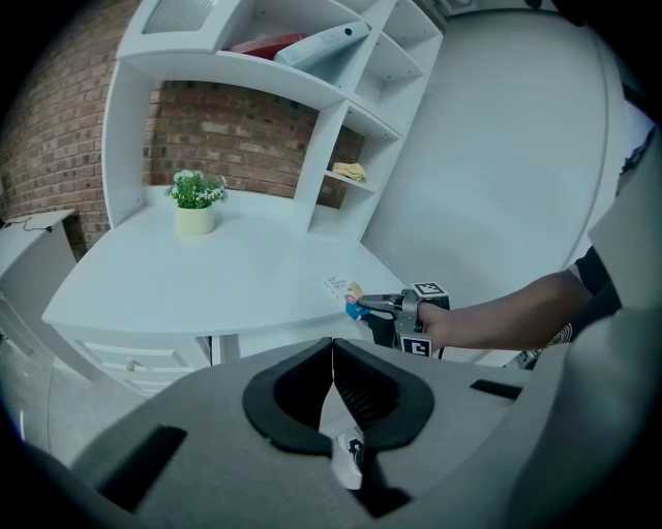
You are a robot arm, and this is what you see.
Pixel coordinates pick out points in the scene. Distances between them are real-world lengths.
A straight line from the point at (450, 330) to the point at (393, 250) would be 80.6 centimeters long.
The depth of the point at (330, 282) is 41.5 centimeters.
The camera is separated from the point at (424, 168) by 75.1 centimeters.
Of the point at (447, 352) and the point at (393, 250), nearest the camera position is the point at (447, 352).
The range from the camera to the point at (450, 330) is 20.9 centimeters.
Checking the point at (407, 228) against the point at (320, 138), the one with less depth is the point at (320, 138).
